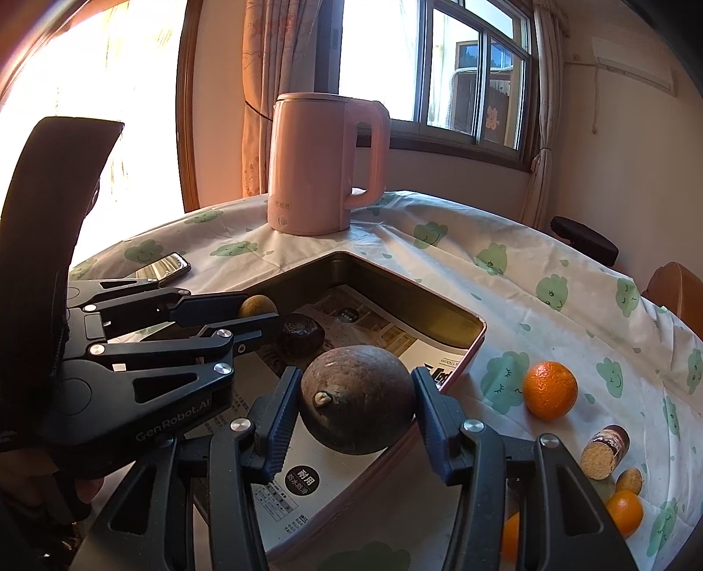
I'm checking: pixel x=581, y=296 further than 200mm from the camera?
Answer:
yes
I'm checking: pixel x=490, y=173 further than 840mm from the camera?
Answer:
yes
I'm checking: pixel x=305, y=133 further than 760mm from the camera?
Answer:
no
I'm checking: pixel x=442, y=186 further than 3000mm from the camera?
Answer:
no
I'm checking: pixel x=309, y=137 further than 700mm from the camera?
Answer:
no
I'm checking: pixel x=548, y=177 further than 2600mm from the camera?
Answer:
no
